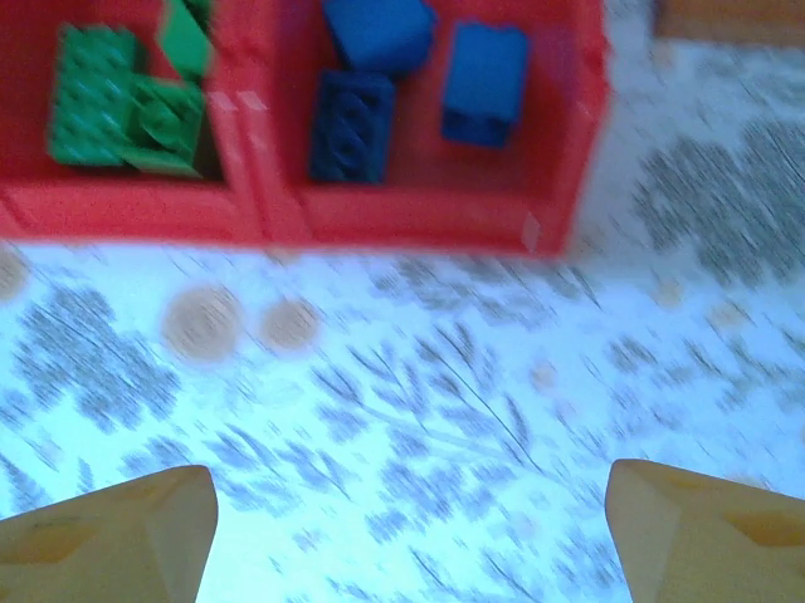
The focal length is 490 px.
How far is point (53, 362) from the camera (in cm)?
23.4
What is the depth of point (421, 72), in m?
0.239
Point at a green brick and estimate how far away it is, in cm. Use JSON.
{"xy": [185, 44], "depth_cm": 22.1}
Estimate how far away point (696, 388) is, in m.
0.222
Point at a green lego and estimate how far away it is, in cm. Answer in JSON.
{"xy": [98, 57], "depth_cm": 22.3}
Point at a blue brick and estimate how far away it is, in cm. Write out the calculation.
Location: (381, 37)
Edge pixels: (333, 38), (433, 38)
Span in pixels = 433 - 333 = 100 px
Physical span ~ 4.4 cm
Distance = focal length * physical span / span in pixels = 490 * 4.4 / 100 = 21.6 cm
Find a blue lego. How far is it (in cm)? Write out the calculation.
Location: (482, 106)
Edge pixels: (448, 80), (524, 90)
Span in pixels = sqrt((524 - 448)**2 + (90 - 80)**2) = 77 px
Physical span ~ 3.2 cm
Distance = focal length * physical span / span in pixels = 490 * 3.2 / 77 = 20.4 cm
